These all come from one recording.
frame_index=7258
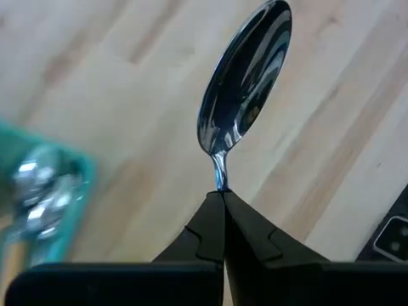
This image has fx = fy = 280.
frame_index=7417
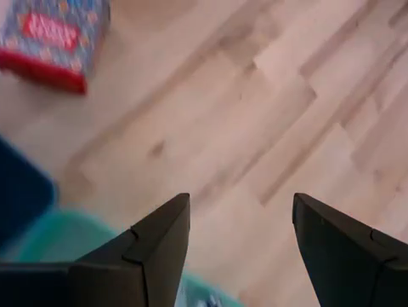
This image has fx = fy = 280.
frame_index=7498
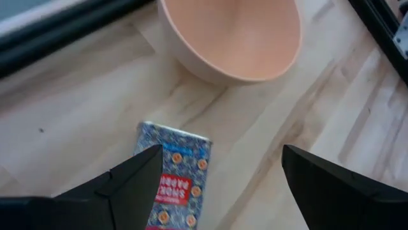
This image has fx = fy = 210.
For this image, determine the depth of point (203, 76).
approx. 19.0 cm
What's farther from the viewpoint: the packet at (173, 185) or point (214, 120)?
point (214, 120)
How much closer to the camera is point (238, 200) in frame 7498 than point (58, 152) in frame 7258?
3.6 cm
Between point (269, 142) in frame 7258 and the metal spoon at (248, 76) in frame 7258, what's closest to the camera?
the metal spoon at (248, 76) in frame 7258
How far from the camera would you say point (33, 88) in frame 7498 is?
approx. 17.3 cm
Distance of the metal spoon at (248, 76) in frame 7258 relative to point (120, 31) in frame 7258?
approx. 21.8 cm
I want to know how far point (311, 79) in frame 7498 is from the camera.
approx. 31.6 cm
